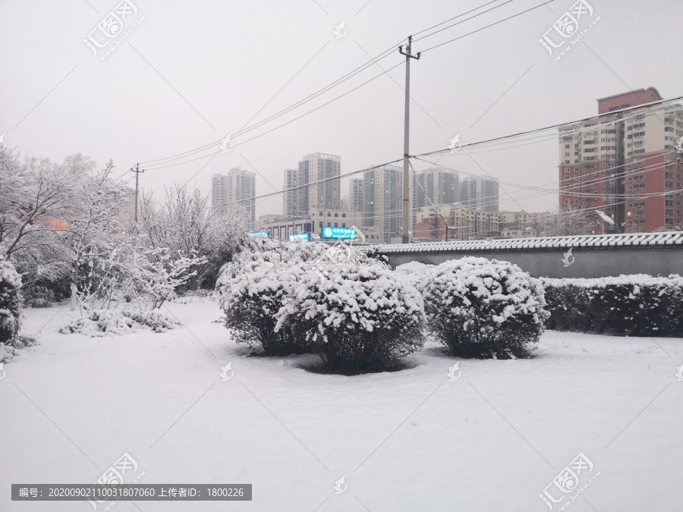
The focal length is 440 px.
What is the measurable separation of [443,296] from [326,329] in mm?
2169

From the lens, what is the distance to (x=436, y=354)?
305 inches

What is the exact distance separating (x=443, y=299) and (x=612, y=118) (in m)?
13.1

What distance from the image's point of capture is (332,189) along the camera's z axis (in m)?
30.1

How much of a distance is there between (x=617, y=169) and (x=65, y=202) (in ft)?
111

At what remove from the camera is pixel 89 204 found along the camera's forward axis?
1070 centimetres

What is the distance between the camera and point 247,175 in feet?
102

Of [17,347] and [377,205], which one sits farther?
[377,205]

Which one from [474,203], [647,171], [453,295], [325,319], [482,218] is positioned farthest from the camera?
[482,218]

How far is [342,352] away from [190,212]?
50.8 ft

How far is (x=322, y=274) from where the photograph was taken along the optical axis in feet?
21.5

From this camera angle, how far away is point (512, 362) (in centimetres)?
667

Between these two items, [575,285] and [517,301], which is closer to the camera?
[517,301]

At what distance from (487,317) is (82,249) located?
940 cm

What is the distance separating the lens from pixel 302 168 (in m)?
30.2

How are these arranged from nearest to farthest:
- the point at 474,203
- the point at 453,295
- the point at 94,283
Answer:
the point at 453,295, the point at 94,283, the point at 474,203

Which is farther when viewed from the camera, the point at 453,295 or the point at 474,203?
the point at 474,203

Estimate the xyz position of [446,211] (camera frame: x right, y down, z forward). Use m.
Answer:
(11.39, -4.85, 48.06)

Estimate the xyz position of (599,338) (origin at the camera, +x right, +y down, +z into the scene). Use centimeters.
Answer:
(561, 180, 965)

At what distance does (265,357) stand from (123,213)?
552 inches

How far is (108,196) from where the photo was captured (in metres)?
12.3

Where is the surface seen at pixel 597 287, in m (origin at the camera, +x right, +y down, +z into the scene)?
(5.97, 0.74, 10.33)

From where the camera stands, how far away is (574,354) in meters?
7.54
